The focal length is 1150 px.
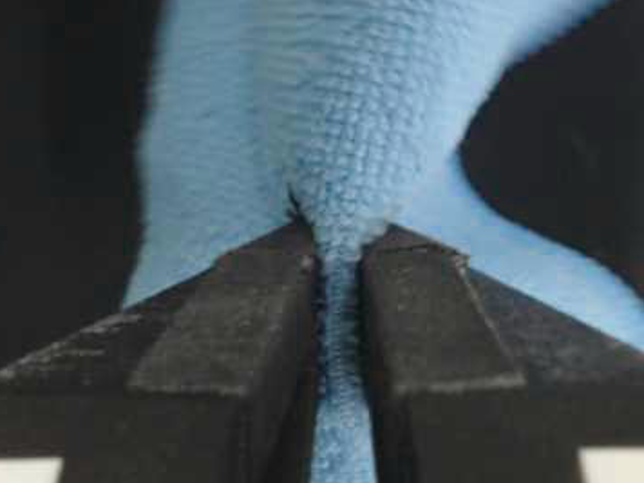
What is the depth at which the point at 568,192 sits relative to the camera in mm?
235

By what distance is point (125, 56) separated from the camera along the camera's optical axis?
0.23 meters

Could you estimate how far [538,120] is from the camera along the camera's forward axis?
0.23 meters

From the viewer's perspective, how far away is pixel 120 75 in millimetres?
235

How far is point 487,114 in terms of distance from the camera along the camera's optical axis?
0.23 meters

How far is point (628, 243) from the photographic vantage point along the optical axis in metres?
0.24

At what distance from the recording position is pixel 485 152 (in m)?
0.24

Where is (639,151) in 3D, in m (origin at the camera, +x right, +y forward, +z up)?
(0.065, 0.232, 0.018)

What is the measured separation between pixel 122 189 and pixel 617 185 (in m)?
0.10

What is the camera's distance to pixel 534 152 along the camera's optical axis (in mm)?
235

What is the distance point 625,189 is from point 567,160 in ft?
0.04

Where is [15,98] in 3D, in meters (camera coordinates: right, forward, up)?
(-0.063, 0.238, 0.029)

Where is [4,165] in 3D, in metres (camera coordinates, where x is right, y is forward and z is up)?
(-0.066, 0.242, 0.016)

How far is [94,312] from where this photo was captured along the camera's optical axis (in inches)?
9.65
